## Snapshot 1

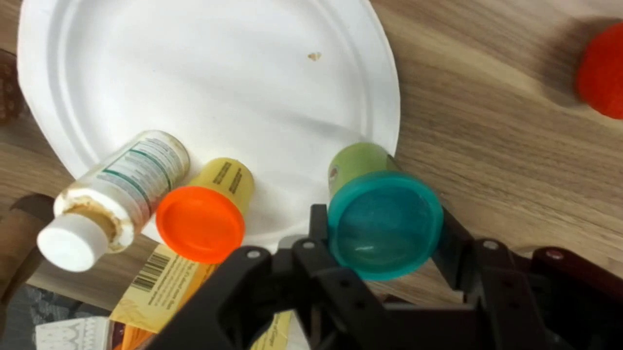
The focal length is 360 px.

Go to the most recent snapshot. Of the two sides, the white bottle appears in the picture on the left.
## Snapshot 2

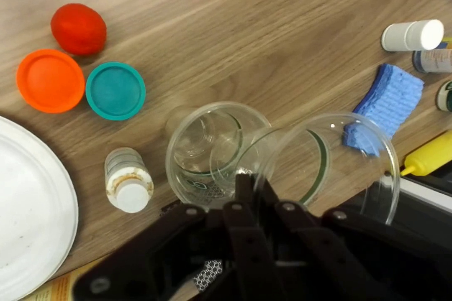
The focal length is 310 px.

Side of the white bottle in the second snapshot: left.
